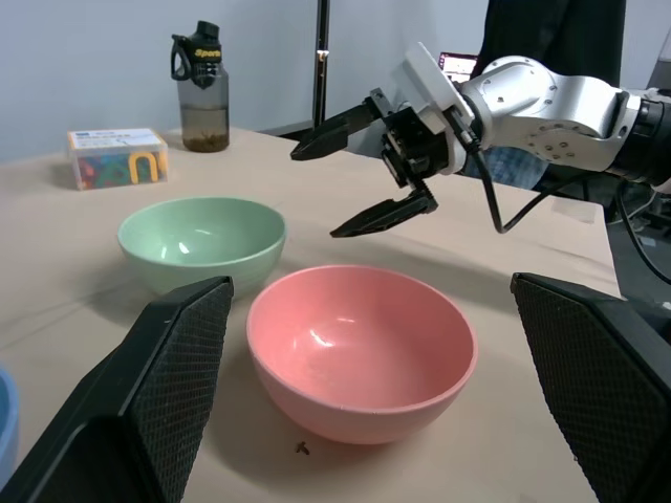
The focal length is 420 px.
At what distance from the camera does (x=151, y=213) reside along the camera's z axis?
36.6 cm

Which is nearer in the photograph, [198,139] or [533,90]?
[533,90]

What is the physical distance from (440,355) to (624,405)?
21.0 cm

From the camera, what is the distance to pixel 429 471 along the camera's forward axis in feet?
0.733

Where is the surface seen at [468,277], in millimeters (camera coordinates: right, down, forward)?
(129, 22, 409)

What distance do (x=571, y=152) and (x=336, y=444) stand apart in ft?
0.914

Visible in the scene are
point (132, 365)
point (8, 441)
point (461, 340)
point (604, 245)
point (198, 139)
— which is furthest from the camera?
point (198, 139)

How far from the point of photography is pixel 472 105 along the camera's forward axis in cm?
30.4

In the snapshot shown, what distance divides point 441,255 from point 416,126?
0.176m

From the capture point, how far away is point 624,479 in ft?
0.208

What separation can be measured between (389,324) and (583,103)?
0.704 ft

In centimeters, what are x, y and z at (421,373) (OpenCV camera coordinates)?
(5.6, 7.8, 27.2)

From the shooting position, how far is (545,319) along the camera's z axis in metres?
0.088

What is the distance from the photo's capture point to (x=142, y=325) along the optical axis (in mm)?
71

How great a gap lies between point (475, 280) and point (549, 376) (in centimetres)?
33.3

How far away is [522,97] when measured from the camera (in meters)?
0.306

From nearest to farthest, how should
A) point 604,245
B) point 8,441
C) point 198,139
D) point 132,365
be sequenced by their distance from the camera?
point 132,365 → point 8,441 → point 604,245 → point 198,139

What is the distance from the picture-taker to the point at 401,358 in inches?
11.28

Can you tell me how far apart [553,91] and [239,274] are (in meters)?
0.274

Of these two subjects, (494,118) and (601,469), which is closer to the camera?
(601,469)

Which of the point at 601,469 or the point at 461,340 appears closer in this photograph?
the point at 601,469

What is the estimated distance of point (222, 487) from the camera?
208 millimetres

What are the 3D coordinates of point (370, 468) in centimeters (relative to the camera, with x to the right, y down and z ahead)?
(1.8, 11.5, 22.2)
